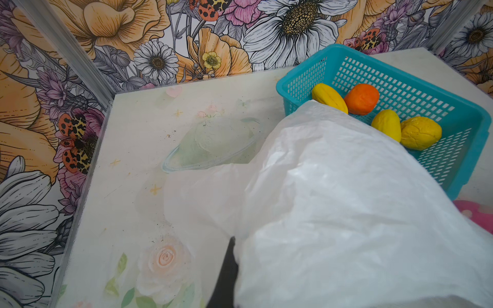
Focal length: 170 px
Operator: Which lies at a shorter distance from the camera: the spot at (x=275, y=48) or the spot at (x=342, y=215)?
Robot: spot at (x=342, y=215)
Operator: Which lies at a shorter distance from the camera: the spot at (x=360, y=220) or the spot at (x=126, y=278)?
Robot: spot at (x=360, y=220)
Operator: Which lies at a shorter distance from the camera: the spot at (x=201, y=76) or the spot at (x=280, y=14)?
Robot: spot at (x=280, y=14)
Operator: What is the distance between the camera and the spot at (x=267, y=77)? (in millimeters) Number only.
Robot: 585
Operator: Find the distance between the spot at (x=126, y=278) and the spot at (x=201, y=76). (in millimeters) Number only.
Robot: 547
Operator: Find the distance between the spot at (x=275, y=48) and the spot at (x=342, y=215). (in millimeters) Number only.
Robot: 611
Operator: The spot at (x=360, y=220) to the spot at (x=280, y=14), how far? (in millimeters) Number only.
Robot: 585
